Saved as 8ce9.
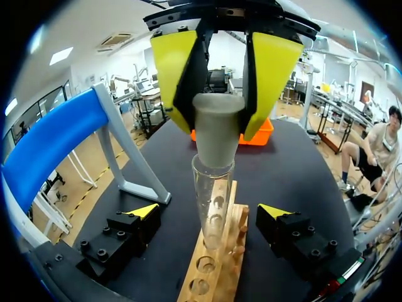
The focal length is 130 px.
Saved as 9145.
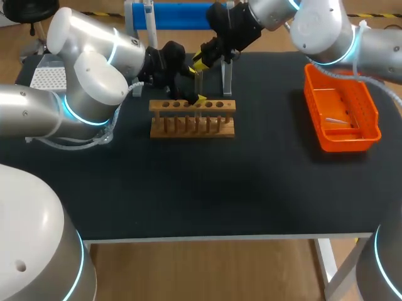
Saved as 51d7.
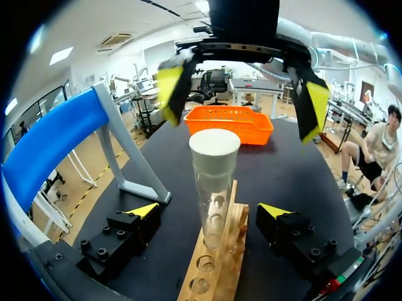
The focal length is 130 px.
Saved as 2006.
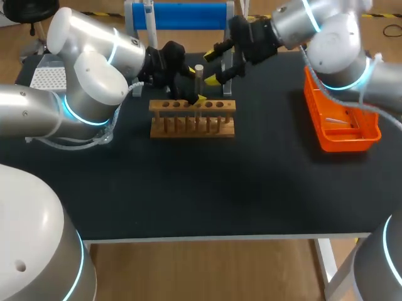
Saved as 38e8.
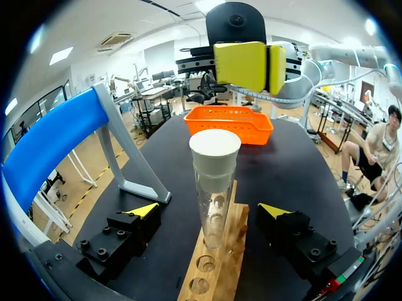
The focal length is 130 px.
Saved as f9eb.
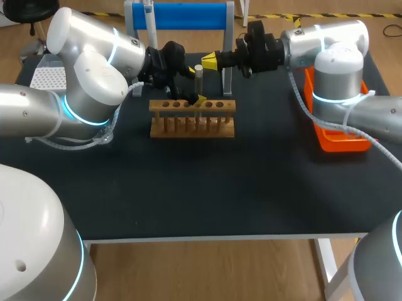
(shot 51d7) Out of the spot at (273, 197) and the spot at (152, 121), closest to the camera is the spot at (273, 197).
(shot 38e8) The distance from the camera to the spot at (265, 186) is 0.29 m.
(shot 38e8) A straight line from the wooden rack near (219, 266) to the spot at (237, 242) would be 0.08 m long.
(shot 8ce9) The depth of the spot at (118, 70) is 3.47 m.
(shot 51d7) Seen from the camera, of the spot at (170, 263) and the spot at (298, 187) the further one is the spot at (298, 187).
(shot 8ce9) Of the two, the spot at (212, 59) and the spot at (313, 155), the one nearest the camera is the spot at (313, 155).
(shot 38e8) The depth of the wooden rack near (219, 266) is 0.11 m.
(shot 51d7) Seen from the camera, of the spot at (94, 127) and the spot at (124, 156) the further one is the spot at (124, 156).
